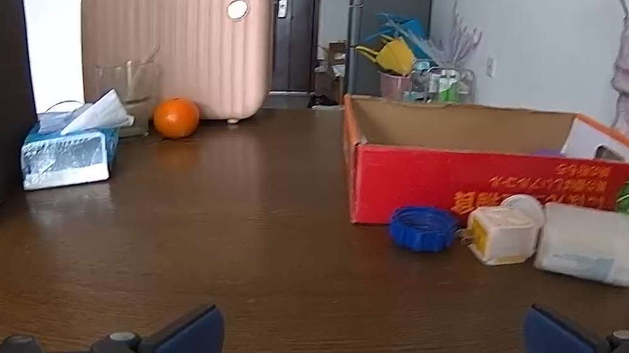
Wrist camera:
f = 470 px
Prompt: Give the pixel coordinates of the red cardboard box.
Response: [503, 184]

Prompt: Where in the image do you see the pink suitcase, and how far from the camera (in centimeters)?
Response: [180, 35], 62.2 cm

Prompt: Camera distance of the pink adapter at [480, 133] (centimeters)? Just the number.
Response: no pink adapter in view

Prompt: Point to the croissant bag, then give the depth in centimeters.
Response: can't see any croissant bag

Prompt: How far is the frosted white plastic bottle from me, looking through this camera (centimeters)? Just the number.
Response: 32.4

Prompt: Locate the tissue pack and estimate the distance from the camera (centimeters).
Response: [69, 155], 42.3 cm

